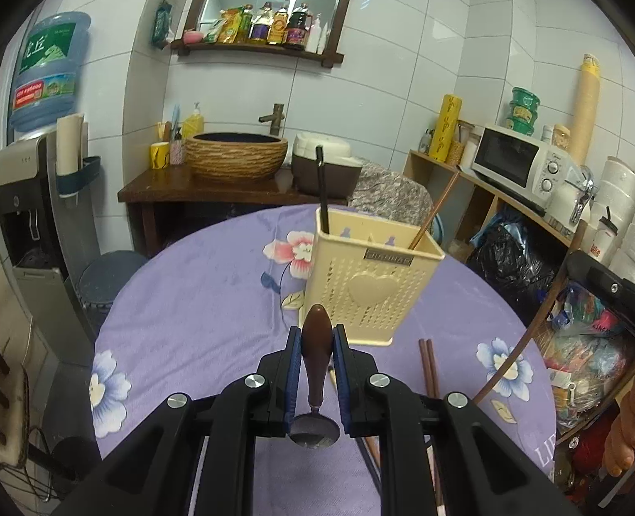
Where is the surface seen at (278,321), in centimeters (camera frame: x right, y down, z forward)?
(-5.3, 8.5, 33.2)

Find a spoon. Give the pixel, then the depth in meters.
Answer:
(315, 363), 0.110 meters

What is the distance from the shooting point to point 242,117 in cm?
100.0

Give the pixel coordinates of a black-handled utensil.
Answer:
(322, 188)

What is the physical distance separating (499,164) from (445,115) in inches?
14.92

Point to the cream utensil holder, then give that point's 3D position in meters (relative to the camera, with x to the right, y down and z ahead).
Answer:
(372, 276), at (0.057, 0.019, 0.261)

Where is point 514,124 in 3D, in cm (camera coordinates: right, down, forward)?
(84.3, -58.3, 73.4)

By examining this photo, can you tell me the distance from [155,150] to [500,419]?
1.270 meters

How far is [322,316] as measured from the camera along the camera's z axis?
0.112 meters

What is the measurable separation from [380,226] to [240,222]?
34.0 centimetres

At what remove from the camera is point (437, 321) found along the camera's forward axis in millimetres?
393

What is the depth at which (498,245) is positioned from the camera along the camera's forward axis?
704mm

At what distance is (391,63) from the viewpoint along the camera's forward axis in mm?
968

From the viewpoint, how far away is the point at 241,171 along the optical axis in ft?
2.470

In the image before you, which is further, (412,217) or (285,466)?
(412,217)

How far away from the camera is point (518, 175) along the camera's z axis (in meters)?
0.719

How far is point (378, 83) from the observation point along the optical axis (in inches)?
40.39

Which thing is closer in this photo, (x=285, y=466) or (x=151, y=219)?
(x=285, y=466)

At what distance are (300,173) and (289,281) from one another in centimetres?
47.5

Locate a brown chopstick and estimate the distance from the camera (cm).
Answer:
[434,209], 29.4 cm

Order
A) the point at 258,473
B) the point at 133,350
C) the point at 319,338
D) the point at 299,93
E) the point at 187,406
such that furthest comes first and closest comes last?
the point at 299,93
the point at 133,350
the point at 258,473
the point at 319,338
the point at 187,406
